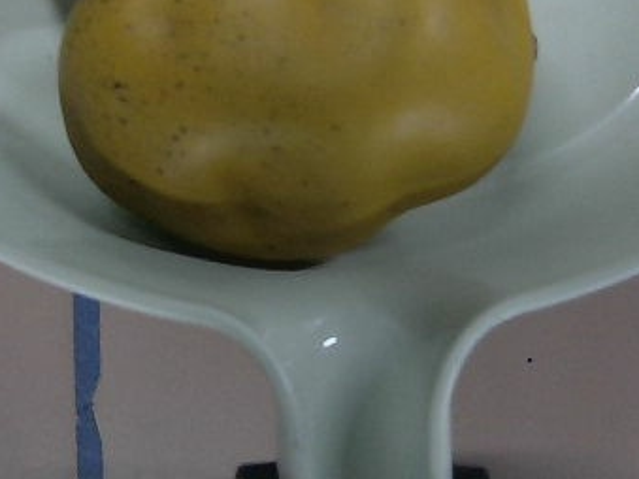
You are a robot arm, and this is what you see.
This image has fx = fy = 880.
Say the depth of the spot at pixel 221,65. Roughly 14.4 cm from the viewpoint.
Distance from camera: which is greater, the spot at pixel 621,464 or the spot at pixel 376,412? The spot at pixel 621,464, it's more distant.
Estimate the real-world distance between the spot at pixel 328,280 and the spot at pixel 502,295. Looks like 3.1 cm.
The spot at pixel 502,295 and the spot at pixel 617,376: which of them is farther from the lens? That would be the spot at pixel 617,376.
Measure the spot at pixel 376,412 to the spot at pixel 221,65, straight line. 6.2 cm or so.
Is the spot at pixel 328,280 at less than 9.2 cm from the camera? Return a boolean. False
